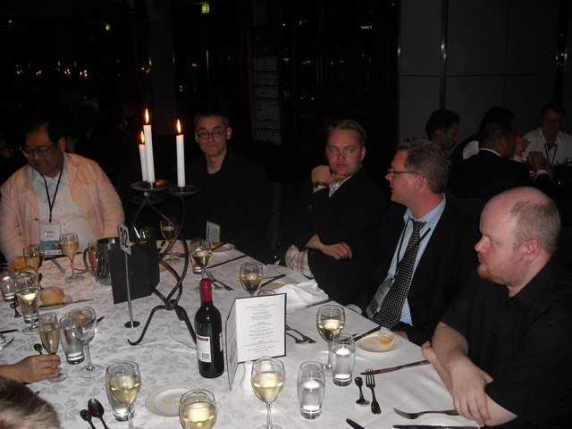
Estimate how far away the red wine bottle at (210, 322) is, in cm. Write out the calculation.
Edge pixels: (205, 278), (210, 378)
True span ≈ 29.3 cm
Span in the image = √((210 - 205)² + (378 - 278)²) = 100 px
Focal length ≈ 580 px
Depth = focal length × true span / span in the image = 580 × 29.3 / 100 = 169.9 cm
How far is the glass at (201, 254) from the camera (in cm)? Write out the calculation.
Edge pixels: (197, 239), (203, 274)
True span ≈ 14.1 cm
Span in the image = √((203 - 197)² + (274 - 239)²) = 36 px
Depth = focal length × true span / span in the image = 580 × 14.1 / 36 = 227.2 cm
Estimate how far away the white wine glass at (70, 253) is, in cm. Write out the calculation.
Edge pixels: (69, 232), (74, 281)
True span ≈ 20.3 cm
Span in the image = √((74 - 69)² + (281 - 232)²) = 49 px
Depth = focal length × true span / span in the image = 580 × 20.3 / 49 = 240.3 cm
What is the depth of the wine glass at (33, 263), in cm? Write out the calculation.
Edge pixels: (38, 244), (38, 286)
True span ≈ 16.6 cm
Span in the image = 286 - 244 = 42 px
Depth = focal length × true span / span in the image = 580 × 16.6 / 42 = 229.2 cm
